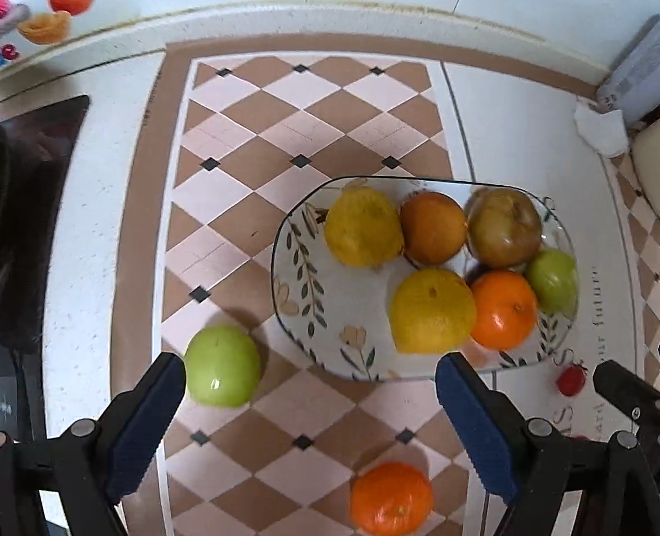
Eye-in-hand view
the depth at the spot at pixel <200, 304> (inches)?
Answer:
10.5 inches
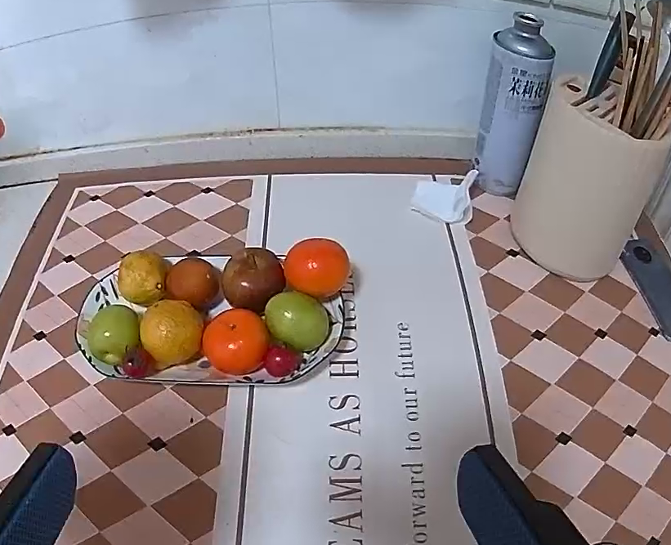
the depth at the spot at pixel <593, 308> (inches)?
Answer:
21.4 inches
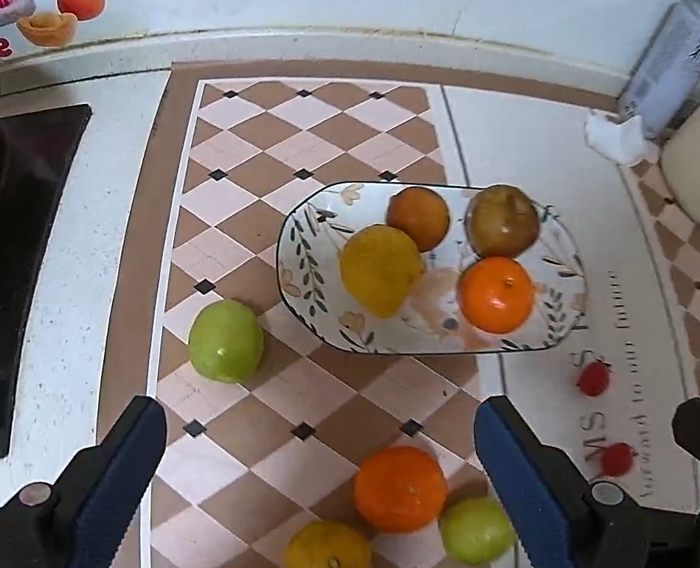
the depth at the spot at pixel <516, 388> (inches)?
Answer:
14.2 inches
